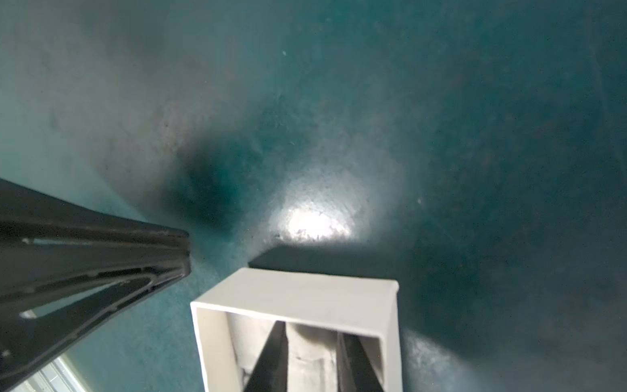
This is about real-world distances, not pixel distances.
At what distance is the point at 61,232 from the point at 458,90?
13.8 cm

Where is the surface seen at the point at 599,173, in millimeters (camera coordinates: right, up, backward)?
(78, 6, -76)

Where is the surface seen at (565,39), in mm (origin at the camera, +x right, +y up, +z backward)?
(68, 39, -73)

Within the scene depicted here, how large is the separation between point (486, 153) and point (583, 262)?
0.039m

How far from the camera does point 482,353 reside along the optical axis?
0.096 meters

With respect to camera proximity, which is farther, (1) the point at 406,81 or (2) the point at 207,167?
(2) the point at 207,167

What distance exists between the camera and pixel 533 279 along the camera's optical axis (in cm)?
8.6

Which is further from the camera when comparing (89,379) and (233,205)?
(89,379)

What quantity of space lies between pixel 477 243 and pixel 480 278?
0.036 ft

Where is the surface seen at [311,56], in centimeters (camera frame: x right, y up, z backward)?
(-0.1, 5.0, -10.1)

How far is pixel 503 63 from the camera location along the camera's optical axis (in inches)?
3.11

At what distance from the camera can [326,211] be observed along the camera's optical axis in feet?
0.360

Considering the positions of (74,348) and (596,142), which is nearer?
(596,142)

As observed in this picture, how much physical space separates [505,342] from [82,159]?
23.8cm

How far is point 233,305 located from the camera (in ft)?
0.331

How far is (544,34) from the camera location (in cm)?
7.4

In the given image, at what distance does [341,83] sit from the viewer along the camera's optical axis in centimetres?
9.8

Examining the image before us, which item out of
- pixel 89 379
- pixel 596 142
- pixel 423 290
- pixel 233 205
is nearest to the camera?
pixel 596 142

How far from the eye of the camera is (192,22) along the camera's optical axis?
119 mm

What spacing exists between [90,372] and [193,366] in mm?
125

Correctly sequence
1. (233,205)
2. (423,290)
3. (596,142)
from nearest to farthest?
(596,142)
(423,290)
(233,205)

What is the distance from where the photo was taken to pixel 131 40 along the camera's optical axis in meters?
0.136

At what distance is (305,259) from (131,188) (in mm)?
115
